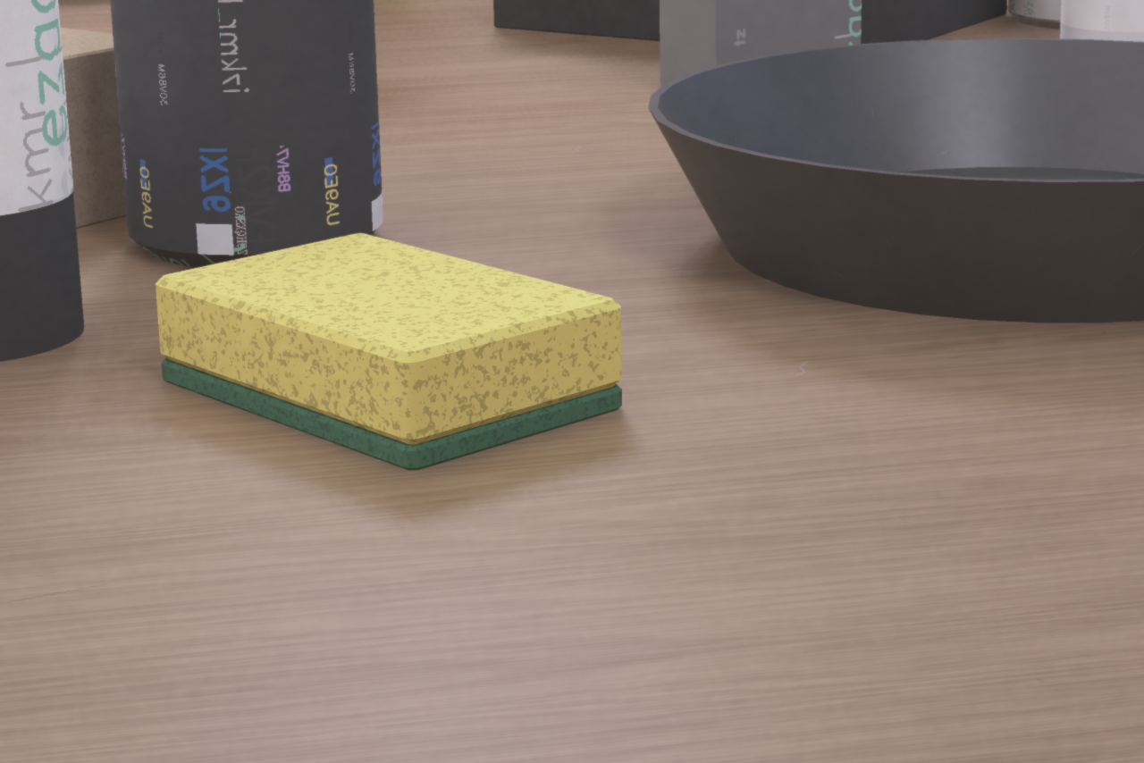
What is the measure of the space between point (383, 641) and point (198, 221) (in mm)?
300

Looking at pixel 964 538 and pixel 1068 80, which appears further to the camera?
pixel 1068 80

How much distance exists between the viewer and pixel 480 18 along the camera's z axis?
4.056ft

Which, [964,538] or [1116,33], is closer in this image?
[964,538]

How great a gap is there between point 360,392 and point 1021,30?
0.68 meters

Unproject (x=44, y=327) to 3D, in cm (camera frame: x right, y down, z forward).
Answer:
(-14.4, -1.5, 65.8)

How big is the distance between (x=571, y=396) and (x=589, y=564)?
9.4 centimetres

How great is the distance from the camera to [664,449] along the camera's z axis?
0.57m

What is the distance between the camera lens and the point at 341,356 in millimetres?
568

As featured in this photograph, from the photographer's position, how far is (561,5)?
1.18 meters

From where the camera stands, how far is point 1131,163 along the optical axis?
83.4cm

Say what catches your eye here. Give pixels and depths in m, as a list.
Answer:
- sponge [391,347]: 0.556 m

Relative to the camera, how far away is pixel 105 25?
1238 millimetres

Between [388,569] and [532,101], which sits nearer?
[388,569]

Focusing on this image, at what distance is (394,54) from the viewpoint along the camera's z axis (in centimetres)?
113.3

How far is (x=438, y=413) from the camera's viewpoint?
558 mm

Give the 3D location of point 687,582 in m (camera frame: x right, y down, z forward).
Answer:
(0.023, 0.041, 0.490)

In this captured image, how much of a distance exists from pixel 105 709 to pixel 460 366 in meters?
0.15
